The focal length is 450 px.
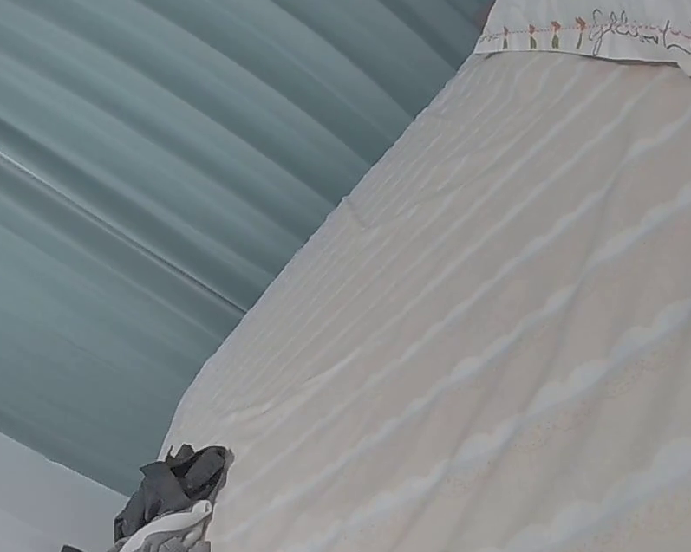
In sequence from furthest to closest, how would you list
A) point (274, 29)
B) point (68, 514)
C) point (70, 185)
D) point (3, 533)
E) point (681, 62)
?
point (68, 514)
point (3, 533)
point (70, 185)
point (274, 29)
point (681, 62)

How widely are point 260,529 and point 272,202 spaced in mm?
1301

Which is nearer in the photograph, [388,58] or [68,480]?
[388,58]

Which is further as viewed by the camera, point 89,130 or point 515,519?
point 89,130

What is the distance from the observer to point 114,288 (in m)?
1.76

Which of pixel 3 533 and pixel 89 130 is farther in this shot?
pixel 3 533

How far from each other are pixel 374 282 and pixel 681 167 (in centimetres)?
41.0

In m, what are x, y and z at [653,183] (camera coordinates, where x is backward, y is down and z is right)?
(-0.286, -0.076, 0.211)

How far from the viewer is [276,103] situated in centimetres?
146.5

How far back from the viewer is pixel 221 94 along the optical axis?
1.45 m

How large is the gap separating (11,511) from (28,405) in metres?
0.63

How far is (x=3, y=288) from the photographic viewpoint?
5.792ft

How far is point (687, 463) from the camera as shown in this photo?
0.15 meters

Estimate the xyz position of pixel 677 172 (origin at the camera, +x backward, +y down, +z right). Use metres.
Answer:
(-0.272, -0.083, 0.221)

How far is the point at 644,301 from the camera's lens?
0.23 m

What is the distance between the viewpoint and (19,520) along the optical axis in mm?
1904

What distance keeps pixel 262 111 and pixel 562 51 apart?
1072 millimetres

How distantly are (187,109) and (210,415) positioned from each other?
101.6cm

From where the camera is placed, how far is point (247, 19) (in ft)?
4.44

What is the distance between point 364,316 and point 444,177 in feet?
0.81

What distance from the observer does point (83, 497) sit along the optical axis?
7.330ft

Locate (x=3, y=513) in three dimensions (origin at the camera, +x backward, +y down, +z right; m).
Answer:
(-1.881, 1.178, -1.947)

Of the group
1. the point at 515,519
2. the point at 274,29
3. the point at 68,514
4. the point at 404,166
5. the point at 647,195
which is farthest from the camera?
the point at 68,514
